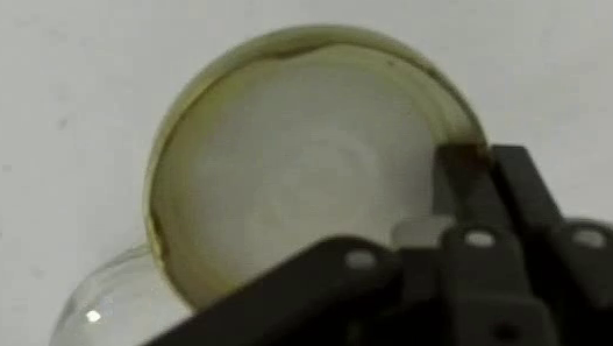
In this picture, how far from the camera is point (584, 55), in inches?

9.6 in

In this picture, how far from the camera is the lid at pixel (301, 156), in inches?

6.7 in

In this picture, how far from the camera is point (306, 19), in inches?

8.9 in

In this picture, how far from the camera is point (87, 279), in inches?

9.5 in

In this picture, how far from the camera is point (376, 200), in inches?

6.9 in

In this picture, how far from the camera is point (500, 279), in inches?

4.5 in

